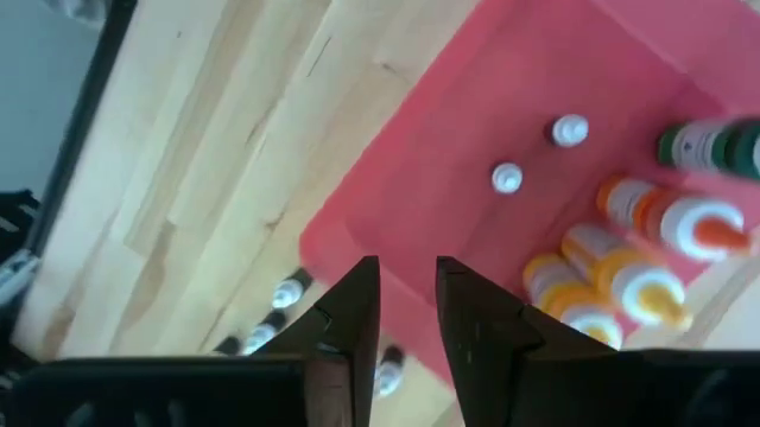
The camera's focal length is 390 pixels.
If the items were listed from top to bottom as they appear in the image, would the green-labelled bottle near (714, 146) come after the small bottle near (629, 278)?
No.
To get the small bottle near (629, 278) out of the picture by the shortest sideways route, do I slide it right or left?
Right.
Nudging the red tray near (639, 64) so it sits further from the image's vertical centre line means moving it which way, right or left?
Right.
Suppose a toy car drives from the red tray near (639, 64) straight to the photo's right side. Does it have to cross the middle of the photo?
No.
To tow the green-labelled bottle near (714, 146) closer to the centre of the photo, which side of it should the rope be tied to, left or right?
Left.
